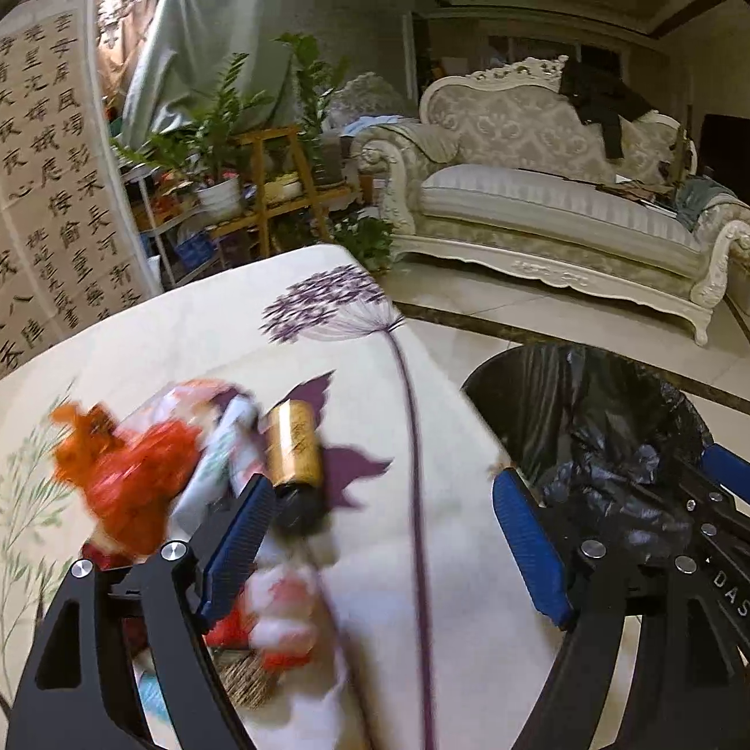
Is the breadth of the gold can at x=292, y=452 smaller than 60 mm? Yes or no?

Yes

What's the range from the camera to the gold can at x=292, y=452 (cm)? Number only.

16.4

